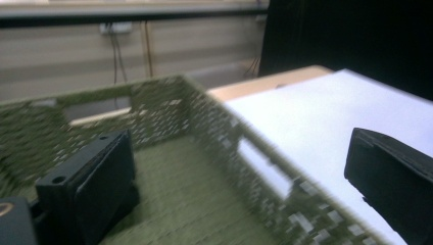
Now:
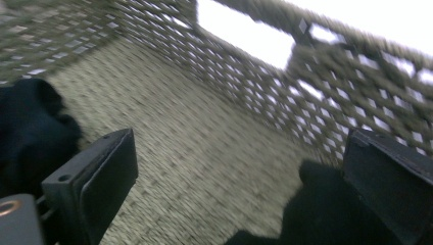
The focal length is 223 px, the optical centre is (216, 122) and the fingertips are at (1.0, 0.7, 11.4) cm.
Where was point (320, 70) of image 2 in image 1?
[306, 213]
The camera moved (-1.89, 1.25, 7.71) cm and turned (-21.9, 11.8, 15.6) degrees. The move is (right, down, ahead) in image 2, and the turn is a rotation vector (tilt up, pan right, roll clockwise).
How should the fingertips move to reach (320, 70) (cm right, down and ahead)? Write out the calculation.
In image 1: (306, 213)
Lens distortion: small
Corrected for the turn = (306, 213) rotated by (21.9, -11.8, -15.6) degrees = (260, 103)
Shift in x = 260 - 320 = -60 px
Pixels from centre = 260 - 216 = 44 px
Depth = (focal length · move right - pixels from centre · move ahead) / shift = (223 · (-1.89) - 44 · 7.71) / (-60) = (-421.47 - 339.24) / (-60) = -760.71 / (-60) = 12.7 cm
Right of the camera = (x - centre x) · depth / focal length = (320 - 216) · 12.7 / 223 = 5.9 cm
Down from the camera = (y - centre y) · depth / focal length = (70 - 122) · 12.7 / 223 = -3.0 cm
From the fingertips = (right, down, depth) - fingertips = (5.9, -3.0, 12.7) - (1.0, 0.7, 11.4) = (4.9, -3.7, 1.3) cm
Would closing now pinch that exact spot? no
